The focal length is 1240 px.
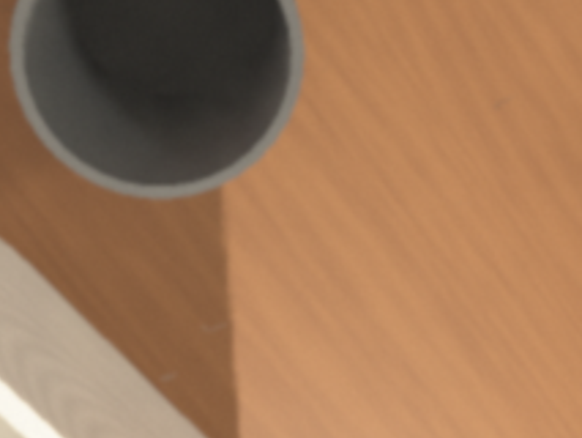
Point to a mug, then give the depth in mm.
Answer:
(165, 28), 385 mm

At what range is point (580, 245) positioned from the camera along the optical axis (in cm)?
42.1

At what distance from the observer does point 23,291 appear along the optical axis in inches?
15.58

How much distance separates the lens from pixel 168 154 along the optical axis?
0.335 m

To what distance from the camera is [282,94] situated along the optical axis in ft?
1.015

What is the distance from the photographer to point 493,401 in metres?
0.440
